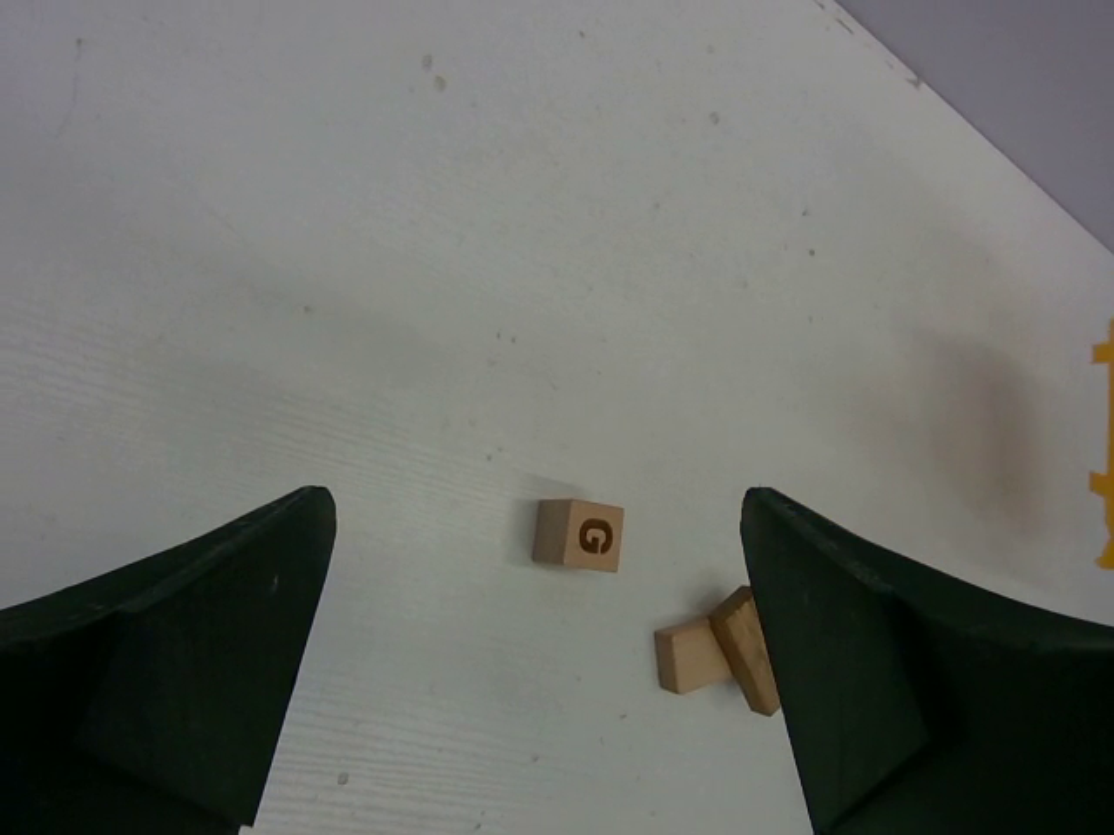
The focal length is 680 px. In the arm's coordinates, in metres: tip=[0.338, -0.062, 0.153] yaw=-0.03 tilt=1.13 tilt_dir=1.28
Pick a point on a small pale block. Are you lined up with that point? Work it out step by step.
Small pale block: pixel (578, 534)
Where the gripper would land if it went straight down: (361, 553)
Gap right in the image: about 0.091 m
Gap up in the image: about 0.010 m
Image right, in the arm's axes = (cos(yaw), sin(yaw)) = (cos(-0.03), sin(-0.03)) = (1.000, -0.030)
Image up, in the arm's axes = (-sin(yaw), cos(yaw)) = (0.030, 1.000)
Move = gap right * image right + gap up * image up = 0.091 * (1.000, -0.030) + 0.010 * (0.030, 1.000) = (0.091, 0.007) m
New position = tip + move = (0.338, -0.062) + (0.091, 0.007) = (0.429, -0.055) m
Distance to move = sqrt(0.091^2 + 0.007^2) = 0.091 m
Lined up (within 0.02 m)? 0.091 >= 0.02, so no
